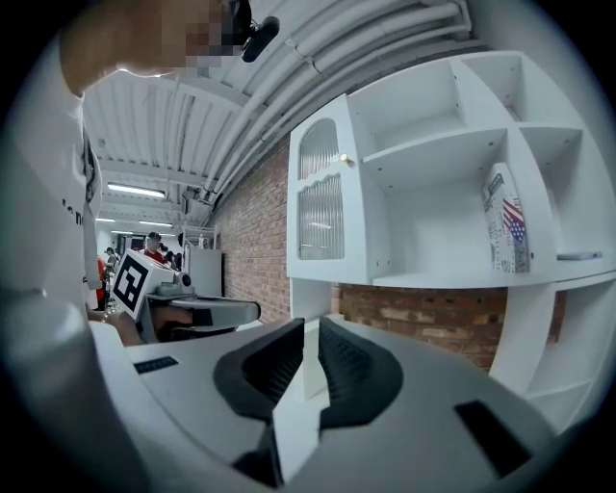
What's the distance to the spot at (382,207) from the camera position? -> 457 millimetres
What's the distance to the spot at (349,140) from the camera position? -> 359 millimetres
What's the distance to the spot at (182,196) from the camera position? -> 2661 millimetres
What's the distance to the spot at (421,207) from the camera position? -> 435 millimetres
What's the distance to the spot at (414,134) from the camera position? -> 430 millimetres
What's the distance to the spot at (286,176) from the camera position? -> 1142 millimetres
